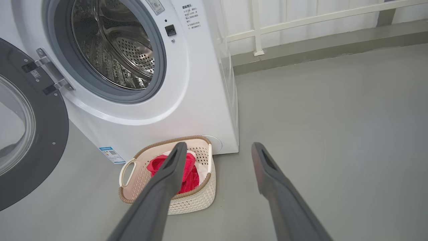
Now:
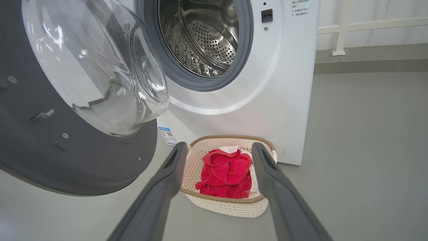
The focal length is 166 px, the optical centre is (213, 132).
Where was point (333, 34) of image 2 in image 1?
[251, 38]
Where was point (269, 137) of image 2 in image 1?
[206, 133]
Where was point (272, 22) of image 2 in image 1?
[176, 35]
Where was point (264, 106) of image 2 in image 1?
[192, 107]
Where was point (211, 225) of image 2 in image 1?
[168, 228]
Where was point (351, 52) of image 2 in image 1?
[268, 51]
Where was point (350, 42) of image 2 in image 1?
[267, 43]
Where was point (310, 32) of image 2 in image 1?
[206, 41]
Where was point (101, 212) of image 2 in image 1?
out of view
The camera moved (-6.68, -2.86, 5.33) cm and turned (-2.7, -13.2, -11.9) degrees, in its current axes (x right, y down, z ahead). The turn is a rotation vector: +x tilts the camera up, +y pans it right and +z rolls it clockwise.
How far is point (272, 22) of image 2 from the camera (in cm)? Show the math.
Match in image 1: (176, 35)
Lens distortion: small
Corrected for the turn = (176, 35) rotated by (2.7, 13.2, 11.9) degrees = (236, 24)
Parallax in x = 236 - 272 = -36 px
Pixels from centre = 236 - 213 = 23 px
Depth = (focal length * move right - pixels from centre * move ahead) / parallax = (166 * (-6.68) - 23 * 5.33) / (-36) = (-1108.88 - 122.59) / (-36) = -1231.47 / (-36) = 34.2 cm
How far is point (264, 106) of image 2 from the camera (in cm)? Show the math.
Match in image 1: (192, 107)
Lens distortion: small
Corrected for the turn = (192, 107) rotated by (2.7, 13.2, 11.9) degrees = (237, 99)
Parallax in x = 237 - 264 = -27 px
Pixels from centre = 237 - 213 = 24 px
Depth = (focal length * move right - pixels from centre * move ahead) / parallax = (166 * (-6.68) - 24 * 5.33) / (-27) = (-1108.88 - 127.92) / (-27) = -1236.8 / (-27) = 45.8 cm
